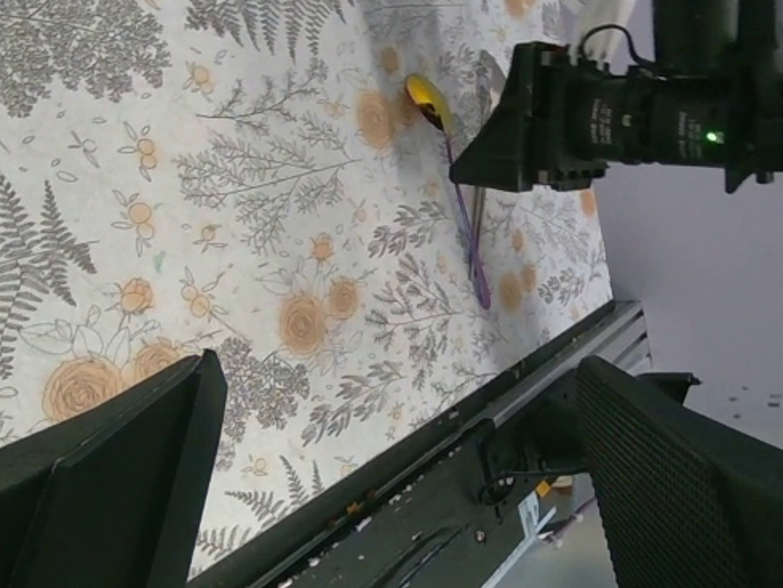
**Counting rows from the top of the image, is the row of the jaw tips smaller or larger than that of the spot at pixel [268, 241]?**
The row number is larger for the jaw tips.

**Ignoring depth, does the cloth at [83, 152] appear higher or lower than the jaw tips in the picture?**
The cloth at [83, 152] is higher in the picture.

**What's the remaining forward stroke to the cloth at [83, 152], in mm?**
The cloth at [83, 152] is 185 millimeters ahead.

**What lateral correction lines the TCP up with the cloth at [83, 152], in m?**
Close to 0.158 meters left.

